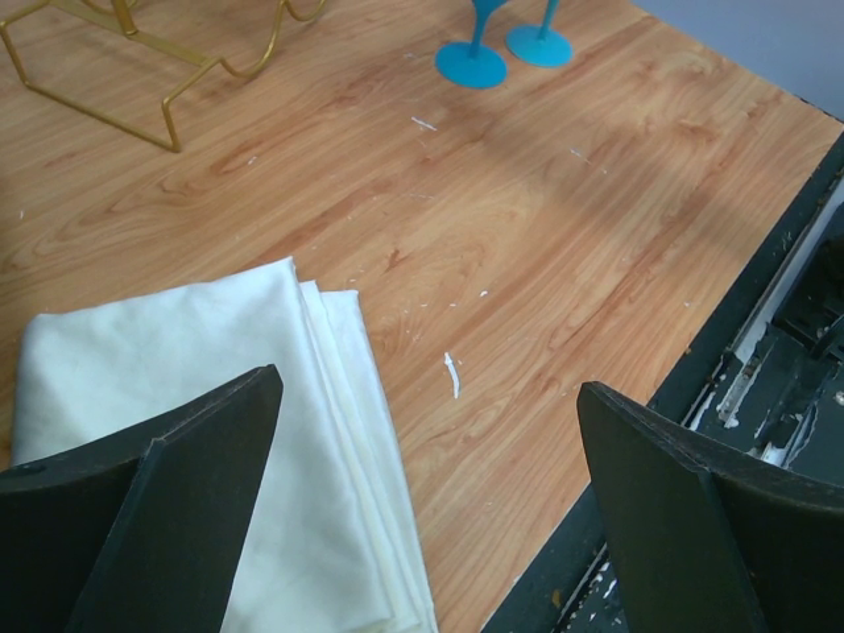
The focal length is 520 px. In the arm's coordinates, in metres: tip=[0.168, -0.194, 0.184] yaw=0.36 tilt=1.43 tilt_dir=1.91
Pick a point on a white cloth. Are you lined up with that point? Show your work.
White cloth: at (332, 563)
Going straight down, the gripper lands at: (394, 507)
Offset right in the image: about -0.030 m
Offset up in the image: about -0.031 m
Image right, in the arm's axes = (cos(yaw), sin(yaw)) = (cos(0.36), sin(0.36)) = (0.936, 0.352)
Image up, in the arm's axes = (-sin(yaw), cos(yaw)) = (-0.352, 0.936)
Move = offset right * image right + offset up * image up = -0.030 * (0.936, 0.352) + (-0.031) * (-0.352, 0.936) = (-0.017, -0.040) m
New position = tip + move = (0.168, -0.194) + (-0.017, -0.040) = (0.151, -0.234) m
Distance to move = sqrt((-0.017)^2 + (-0.040)^2) = 0.043 m
Lined up (within 0.02 m)? 0.043 >= 0.02, so no
